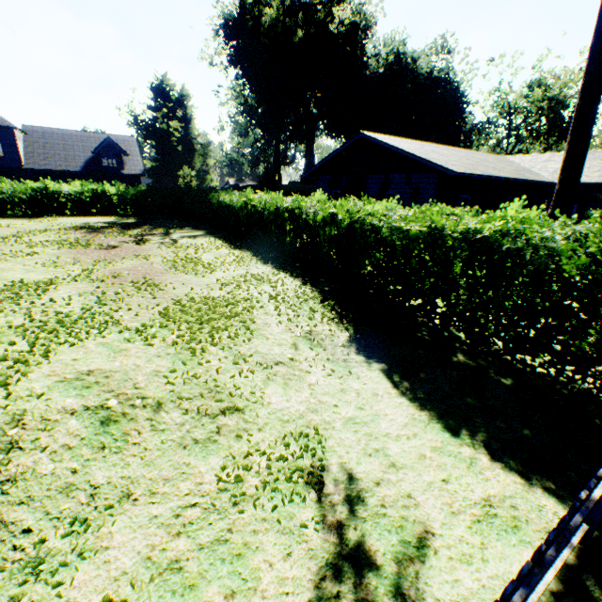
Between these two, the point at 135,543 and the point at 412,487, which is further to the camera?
the point at 412,487

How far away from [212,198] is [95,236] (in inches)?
288

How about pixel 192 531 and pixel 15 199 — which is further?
pixel 15 199

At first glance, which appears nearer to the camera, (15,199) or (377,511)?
(377,511)

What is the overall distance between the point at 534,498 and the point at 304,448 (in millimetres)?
2939

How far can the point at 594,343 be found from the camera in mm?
4828

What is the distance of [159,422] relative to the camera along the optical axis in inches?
164

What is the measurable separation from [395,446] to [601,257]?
13.2 ft

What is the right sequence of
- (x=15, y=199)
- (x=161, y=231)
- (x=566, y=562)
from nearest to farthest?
(x=566, y=562)
(x=161, y=231)
(x=15, y=199)

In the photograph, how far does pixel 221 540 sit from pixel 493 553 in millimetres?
2855

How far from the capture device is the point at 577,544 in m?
3.26

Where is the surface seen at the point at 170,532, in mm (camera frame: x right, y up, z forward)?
(-1391, -2476, 3215)

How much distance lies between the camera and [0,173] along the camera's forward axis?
2839 cm

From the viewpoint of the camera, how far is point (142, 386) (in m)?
4.47

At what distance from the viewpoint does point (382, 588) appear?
2840mm

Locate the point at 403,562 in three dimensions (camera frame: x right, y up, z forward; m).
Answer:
(1.03, -2.65, 3.04)

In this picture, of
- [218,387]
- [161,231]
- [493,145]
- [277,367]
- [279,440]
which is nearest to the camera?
[279,440]

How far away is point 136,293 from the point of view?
7.60 meters

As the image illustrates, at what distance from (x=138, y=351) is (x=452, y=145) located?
58.9 meters

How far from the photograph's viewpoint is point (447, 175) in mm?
14641

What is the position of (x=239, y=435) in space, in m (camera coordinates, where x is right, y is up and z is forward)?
(-0.88, -1.92, 4.29)

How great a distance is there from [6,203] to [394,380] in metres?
30.0

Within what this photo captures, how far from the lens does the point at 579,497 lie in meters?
2.38
